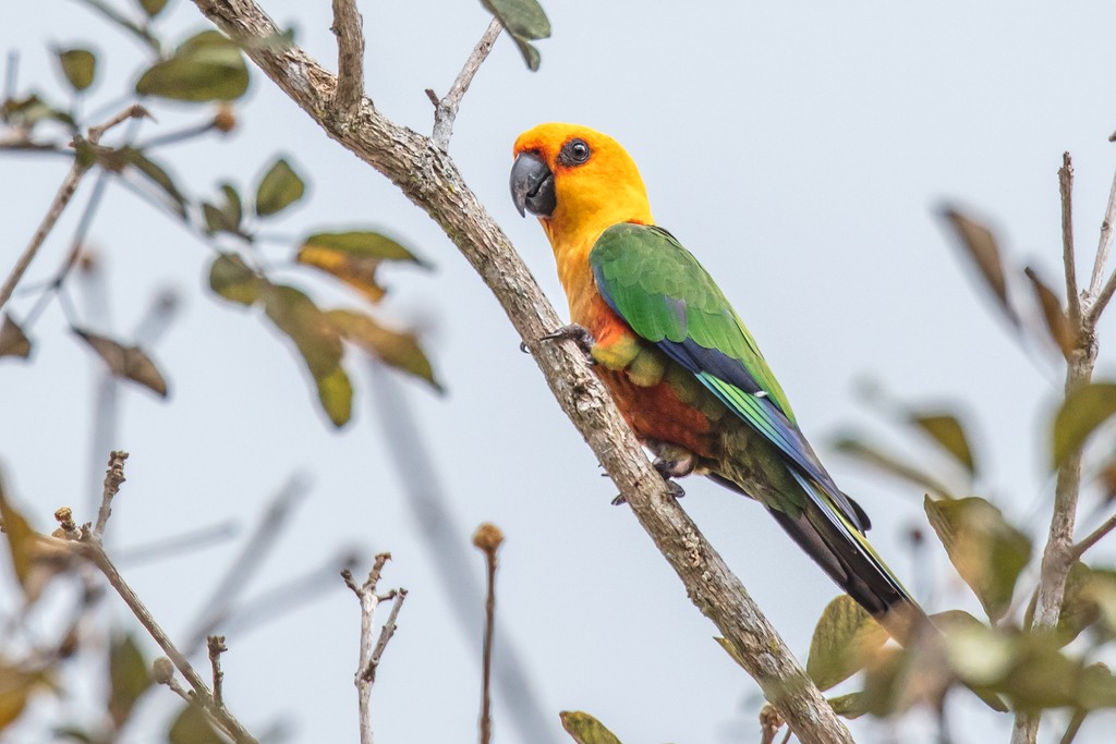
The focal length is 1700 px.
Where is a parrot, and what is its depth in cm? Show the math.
Location: (689, 360)
Edges: (519, 136), (898, 641)
Size in the image = √((898 − 519)² + (641 − 136)²) = 631 px
Physical size ≈ 28.5 cm
Depth = focal length × physical size ÷ size in the image = 1700 × 28.5 ÷ 631 = 76.8 cm
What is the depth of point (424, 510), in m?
0.368
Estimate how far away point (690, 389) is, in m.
0.757
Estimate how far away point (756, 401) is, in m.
0.750
